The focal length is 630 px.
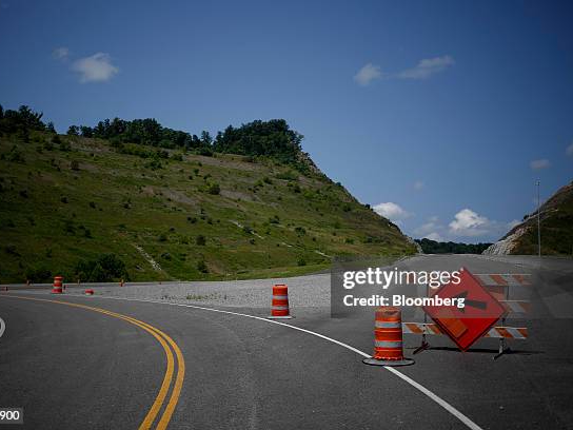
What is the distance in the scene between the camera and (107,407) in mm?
8698

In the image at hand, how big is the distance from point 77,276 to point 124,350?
4747 cm

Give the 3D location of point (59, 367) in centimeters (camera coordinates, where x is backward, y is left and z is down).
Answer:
(-1222, 444, 298)

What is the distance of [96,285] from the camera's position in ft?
172

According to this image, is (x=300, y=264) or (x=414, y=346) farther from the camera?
(x=300, y=264)

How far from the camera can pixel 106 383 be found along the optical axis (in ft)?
34.4

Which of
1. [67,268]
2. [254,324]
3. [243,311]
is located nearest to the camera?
[254,324]

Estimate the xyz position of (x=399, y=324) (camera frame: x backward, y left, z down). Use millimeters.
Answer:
(-12426, -2223, 2143)

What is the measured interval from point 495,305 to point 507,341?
2.46 m

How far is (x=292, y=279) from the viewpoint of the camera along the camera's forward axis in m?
49.0

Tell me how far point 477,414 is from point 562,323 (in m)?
11.7

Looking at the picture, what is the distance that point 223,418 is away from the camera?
26.2 feet

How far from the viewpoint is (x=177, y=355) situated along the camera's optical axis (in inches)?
535

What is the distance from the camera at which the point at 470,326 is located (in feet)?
44.6

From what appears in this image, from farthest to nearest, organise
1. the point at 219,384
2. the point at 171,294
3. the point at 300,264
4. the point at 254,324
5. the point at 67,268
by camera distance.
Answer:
the point at 300,264 → the point at 67,268 → the point at 171,294 → the point at 254,324 → the point at 219,384

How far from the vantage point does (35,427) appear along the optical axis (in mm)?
7746

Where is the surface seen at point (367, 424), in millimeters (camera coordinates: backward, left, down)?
(-7746, -987, 2565)

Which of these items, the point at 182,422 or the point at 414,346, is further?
the point at 414,346

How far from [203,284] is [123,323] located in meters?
30.6

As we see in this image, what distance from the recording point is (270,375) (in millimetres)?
11059

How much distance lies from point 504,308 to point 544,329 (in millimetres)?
4507

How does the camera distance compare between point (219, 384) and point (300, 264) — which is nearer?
point (219, 384)

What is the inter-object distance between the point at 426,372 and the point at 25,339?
36.3ft
